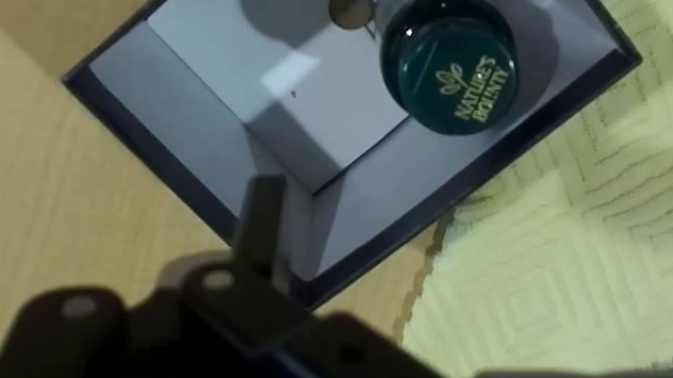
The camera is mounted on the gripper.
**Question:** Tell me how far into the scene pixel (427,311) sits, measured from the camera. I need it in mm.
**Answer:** 420 mm.

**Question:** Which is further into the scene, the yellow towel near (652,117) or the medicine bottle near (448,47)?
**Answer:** The yellow towel.

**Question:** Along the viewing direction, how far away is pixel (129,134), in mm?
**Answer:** 267 mm.

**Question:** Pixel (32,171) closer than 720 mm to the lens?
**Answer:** Yes.

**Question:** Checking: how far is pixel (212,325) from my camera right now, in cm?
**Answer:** 10.7 cm.

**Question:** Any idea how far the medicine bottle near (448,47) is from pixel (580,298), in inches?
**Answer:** 8.2 in.

